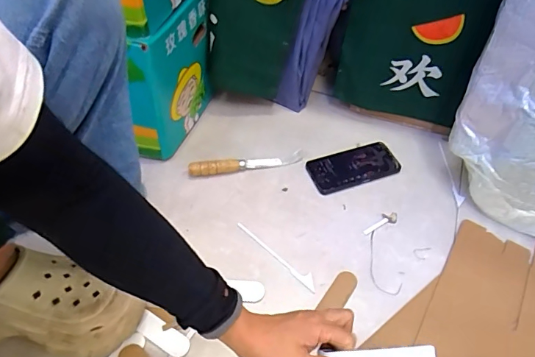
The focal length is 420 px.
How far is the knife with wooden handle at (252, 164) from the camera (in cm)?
73.7
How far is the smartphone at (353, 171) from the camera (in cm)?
75.3
